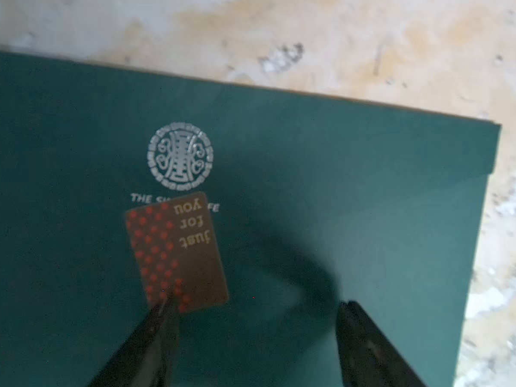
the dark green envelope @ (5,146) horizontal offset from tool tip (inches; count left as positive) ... 3.0
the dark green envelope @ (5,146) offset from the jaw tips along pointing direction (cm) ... 1.5
